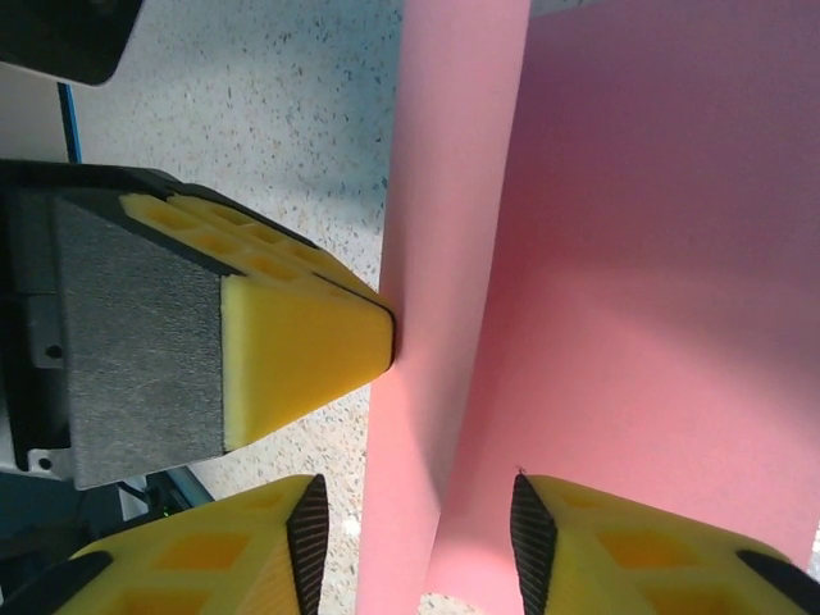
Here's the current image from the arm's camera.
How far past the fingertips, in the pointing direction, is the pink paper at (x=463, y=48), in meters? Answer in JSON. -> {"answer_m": 0.053}
